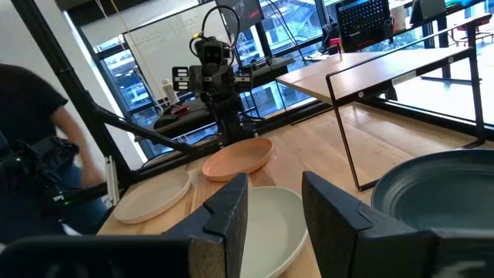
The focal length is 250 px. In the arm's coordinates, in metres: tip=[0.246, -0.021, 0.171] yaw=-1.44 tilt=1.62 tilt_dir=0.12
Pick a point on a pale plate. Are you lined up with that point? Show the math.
Pale plate: at (276, 228)
Spot straight below the gripper: below the picture
Error right in the picture ~ -0.037 m
Error up in the picture ~ 0.210 m
Picture right, in the arm's axes = (cos(yaw), sin(yaw)) = (cos(-1.44), sin(-1.44)) = (0.130, -0.991)
Picture up, in the arm's axes = (-sin(yaw), cos(yaw)) = (0.991, 0.130)
Move = error right * picture right + error up * picture up = -0.037 * (0.130, -0.991) + 0.210 * (0.991, 0.130) = (0.203, 0.064) m
Goal = tip + move = (0.246, -0.021) + (0.203, 0.064) = (0.449, 0.043) m
Distance to move = sqrt(0.203**2 + 0.064**2) = 0.213 m
Lined up (within 0.02 m)? 0.213 >= 0.02, so no
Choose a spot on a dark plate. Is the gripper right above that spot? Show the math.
Dark plate: at (434, 192)
Spot straight below the gripper: below the picture
Error right in the picture ~ 0.170 m
Error up in the picture ~ 0.177 m
Picture right, in the arm's axes = (cos(yaw), sin(yaw)) = (cos(-1.44), sin(-1.44)) = (0.130, -0.991)
Picture up, in the arm's axes = (-sin(yaw), cos(yaw)) = (0.991, 0.130)
Move = error right * picture right + error up * picture up = 0.170 * (0.130, -0.991) + 0.177 * (0.991, 0.130) = (0.198, -0.145) m
Goal = tip + move = (0.246, -0.021) + (0.198, -0.145) = (0.444, -0.166) m
Distance to move = sqrt(0.198**2 + (-0.145)**2) = 0.245 m
Lined up (within 0.02 m)? 0.245 >= 0.02, so no
